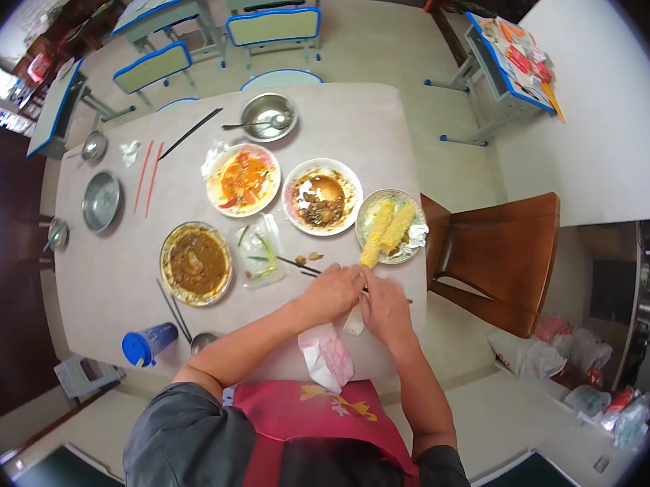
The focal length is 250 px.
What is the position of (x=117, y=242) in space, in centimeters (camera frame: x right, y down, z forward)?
(-65.4, -0.7, 58.5)

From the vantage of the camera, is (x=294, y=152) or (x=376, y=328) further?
(x=294, y=152)

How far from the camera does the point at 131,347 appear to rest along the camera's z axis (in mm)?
412

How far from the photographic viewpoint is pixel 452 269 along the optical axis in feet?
2.827

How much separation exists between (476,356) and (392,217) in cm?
151.2

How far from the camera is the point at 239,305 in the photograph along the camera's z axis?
0.609 metres

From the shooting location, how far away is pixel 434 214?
104.4 cm

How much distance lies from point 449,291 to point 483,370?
3.953 ft

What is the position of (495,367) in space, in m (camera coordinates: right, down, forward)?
(1.264, 0.899, 1.347)

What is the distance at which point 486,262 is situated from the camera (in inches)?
28.70

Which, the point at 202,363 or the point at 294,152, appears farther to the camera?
the point at 294,152

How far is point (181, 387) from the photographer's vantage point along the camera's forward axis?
0.252 m

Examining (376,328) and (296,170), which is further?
(296,170)

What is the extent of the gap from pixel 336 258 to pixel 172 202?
49.2cm

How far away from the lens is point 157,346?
1.546 feet

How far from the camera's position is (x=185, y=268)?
590 millimetres

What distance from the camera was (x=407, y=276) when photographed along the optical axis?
0.618 meters

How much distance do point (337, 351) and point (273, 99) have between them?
674 millimetres

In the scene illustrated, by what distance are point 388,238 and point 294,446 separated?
1.439 ft

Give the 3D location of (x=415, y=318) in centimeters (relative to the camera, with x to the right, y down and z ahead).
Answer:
(24.2, 19.7, 61.2)

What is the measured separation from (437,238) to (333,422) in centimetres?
92.6
